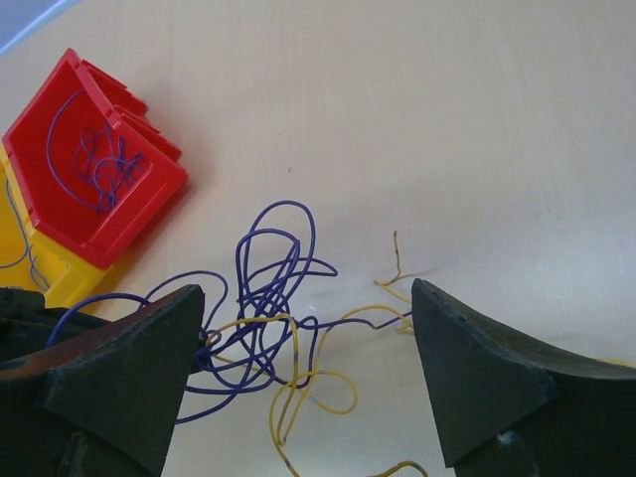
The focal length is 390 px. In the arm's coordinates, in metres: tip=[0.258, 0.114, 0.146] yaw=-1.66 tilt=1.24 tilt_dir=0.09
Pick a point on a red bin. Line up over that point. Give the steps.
Red bin: at (89, 164)
Where the gripper would land: (402, 324)
Offset right in the picture ≈ -0.341 m
Offset up in the picture ≈ 0.196 m
Picture right, in the arm's axes = (cos(yaw), sin(yaw)) = (cos(-1.66), sin(-1.66)) = (-0.089, -0.996)
Picture up, in the arm's axes = (-sin(yaw), cos(yaw)) = (0.996, -0.089)
Move = offset right * picture right + offset up * picture up = -0.341 * (-0.089, -0.996) + 0.196 * (0.996, -0.089) = (0.226, 0.322) m
Target = tip + move = (0.258, 0.114) + (0.226, 0.322) = (0.484, 0.436) m
Length of the move = sqrt(0.226^2 + 0.322^2) = 0.393 m
Already lined up (within 0.02 m)? 0.393 >= 0.02, so no
